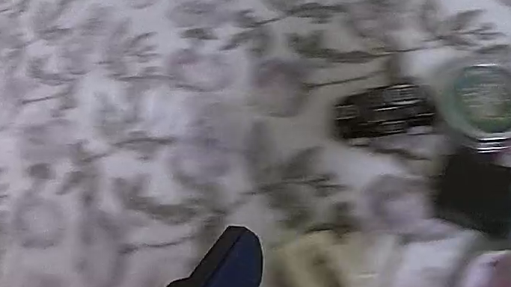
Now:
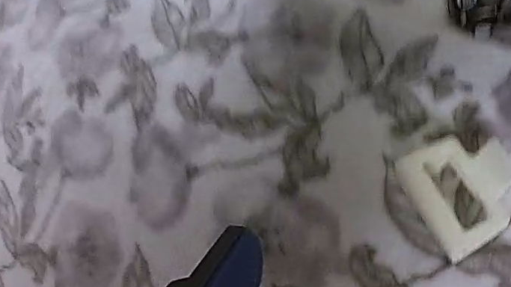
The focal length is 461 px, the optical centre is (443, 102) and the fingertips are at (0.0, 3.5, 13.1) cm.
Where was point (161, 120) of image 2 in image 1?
[102, 205]
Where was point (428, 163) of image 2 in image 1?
[308, 251]
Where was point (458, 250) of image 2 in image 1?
out of view
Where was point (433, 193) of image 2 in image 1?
[310, 275]
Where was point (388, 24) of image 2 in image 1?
[283, 134]
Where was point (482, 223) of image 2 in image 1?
out of view
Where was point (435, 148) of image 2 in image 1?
[314, 238]
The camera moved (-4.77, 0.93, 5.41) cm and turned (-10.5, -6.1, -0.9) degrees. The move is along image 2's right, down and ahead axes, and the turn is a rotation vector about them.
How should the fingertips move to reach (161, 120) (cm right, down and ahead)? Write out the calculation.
In image 1: (102, 205)
Lens distortion: too large to triangulate
Depth ≈ 24.4 cm
Right of the camera ≈ -17.2 cm
Down from the camera ≈ 1.1 cm
Offset = (right, down, depth) - fingertips = (-17.2, 1.1, 24.4) - (0.0, 3.5, 13.1) = (-17.2, -2.4, 11.3) cm
Between the fingers? no
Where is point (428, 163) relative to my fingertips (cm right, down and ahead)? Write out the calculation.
In image 1: (308, 251)
Lens distortion: too large to triangulate
Depth ≈ 21.1 cm
Right of the camera = (x - centre x) · depth / focal length = (428 - 443) · 21.1 / 461 = -0.7 cm
Down from the camera = (y - centre y) · depth / focal length = (163 - 102) · 21.1 / 461 = 2.8 cm
Offset = (right, down, depth) - fingertips = (-0.7, 2.8, 21.1) - (0.0, 3.5, 13.1) = (-0.7, -0.7, 8.0) cm
Between the fingers? no
